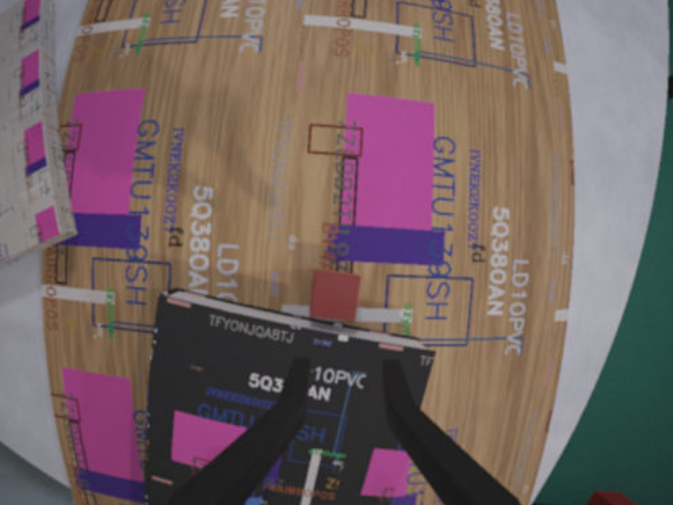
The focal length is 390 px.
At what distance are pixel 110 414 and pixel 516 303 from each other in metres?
0.304

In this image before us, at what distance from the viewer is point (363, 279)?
0.243m

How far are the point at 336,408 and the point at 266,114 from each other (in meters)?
0.185

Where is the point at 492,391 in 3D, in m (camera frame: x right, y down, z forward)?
(0.113, 0.102, 0.253)

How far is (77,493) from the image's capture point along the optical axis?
0.228m

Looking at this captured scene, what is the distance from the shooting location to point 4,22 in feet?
0.629

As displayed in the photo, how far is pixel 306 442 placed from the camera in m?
0.208

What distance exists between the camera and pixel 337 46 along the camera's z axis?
0.780ft

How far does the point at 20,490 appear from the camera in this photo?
378mm

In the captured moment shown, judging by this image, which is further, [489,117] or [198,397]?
[489,117]

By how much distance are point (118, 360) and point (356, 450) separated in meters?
0.169

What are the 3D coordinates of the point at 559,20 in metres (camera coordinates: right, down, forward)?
(0.194, -0.203, 0.255)

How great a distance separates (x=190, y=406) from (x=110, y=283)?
0.099 metres

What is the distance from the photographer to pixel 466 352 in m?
0.250

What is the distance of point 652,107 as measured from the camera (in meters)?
0.266
